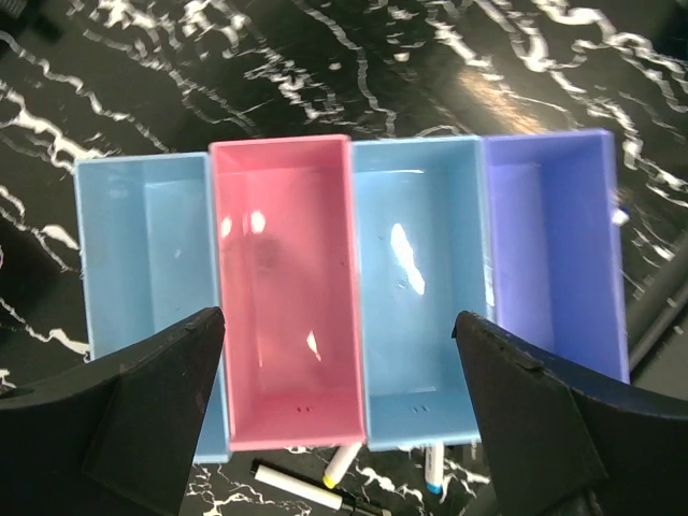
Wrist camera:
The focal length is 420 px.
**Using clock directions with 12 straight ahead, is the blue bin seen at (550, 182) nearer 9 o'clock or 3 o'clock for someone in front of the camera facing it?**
9 o'clock.

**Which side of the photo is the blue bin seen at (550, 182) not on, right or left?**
Left.

